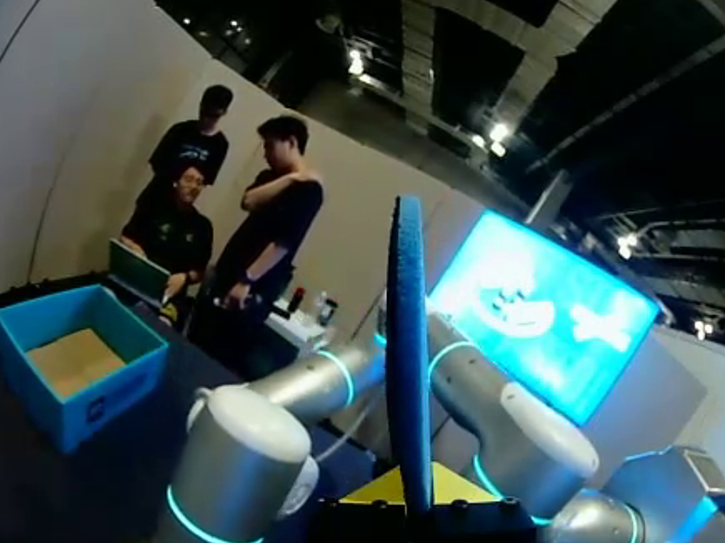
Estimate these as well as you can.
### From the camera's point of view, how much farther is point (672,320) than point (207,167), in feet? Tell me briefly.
Compared with point (207,167), point (672,320) is farther from the lens by 8.7 ft.

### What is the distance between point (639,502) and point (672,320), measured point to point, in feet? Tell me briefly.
The direct distance between point (639,502) and point (672,320) works out to 22.8 ft.

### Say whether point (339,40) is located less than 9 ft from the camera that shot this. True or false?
False

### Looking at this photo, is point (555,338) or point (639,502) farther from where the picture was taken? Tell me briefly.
Seen from the camera, of point (555,338) and point (639,502) the further one is point (555,338).

